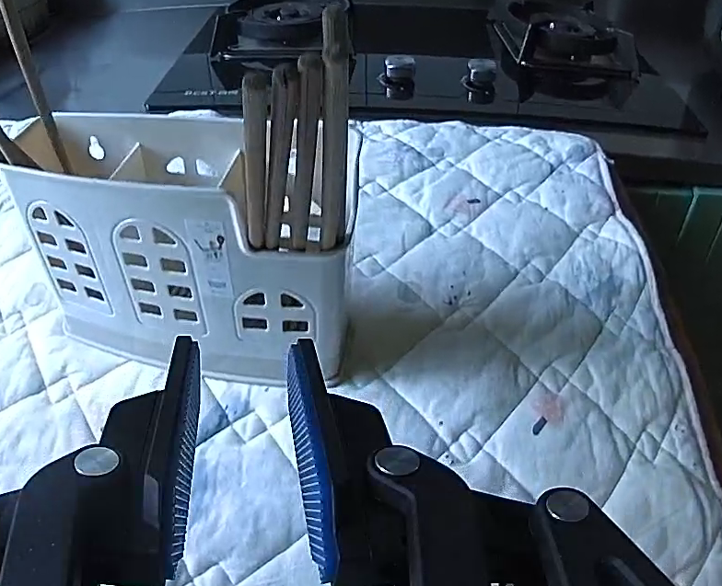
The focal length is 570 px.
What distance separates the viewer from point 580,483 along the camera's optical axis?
0.298 meters

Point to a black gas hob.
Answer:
(423, 59)

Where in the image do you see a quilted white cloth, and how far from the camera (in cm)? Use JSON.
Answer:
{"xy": [470, 251], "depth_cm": 43.4}

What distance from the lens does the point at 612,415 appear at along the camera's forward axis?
0.331 metres

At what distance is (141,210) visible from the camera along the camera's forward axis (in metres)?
0.255

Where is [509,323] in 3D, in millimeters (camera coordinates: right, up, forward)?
(104, -23, 385)

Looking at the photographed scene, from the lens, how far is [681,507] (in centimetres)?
28.0

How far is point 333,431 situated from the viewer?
0.099m

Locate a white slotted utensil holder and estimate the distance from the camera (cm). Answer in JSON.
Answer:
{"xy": [203, 258], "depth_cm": 27.4}

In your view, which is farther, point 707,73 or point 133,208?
point 707,73

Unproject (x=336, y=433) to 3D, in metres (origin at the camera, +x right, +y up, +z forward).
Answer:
(-0.004, -0.025, 0.099)

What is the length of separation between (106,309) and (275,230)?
0.144 meters

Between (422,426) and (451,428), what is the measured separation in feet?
0.058

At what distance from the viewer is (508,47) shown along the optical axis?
788 millimetres

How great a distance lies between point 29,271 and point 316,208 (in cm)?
28.6

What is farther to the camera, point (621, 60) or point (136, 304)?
point (621, 60)

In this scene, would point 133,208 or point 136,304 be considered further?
point 136,304

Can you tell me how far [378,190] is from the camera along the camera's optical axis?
0.489m

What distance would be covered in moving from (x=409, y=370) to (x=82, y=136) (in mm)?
248

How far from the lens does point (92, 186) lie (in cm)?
24.8
